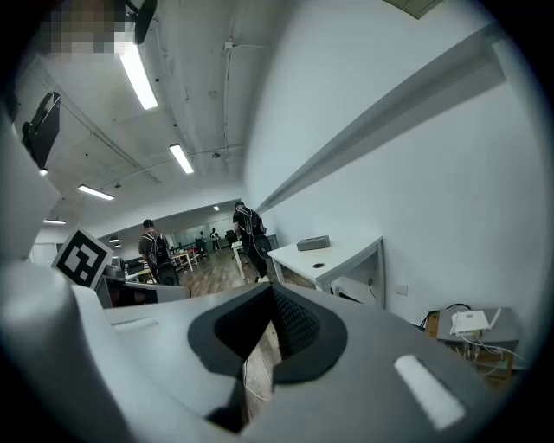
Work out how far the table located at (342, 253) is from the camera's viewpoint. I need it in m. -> 0.72 metres
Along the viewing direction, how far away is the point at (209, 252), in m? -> 5.30 metres
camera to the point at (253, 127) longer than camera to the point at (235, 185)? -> no
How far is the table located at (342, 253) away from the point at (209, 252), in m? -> 5.74 metres
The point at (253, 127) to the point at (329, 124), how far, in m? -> 1.90 metres
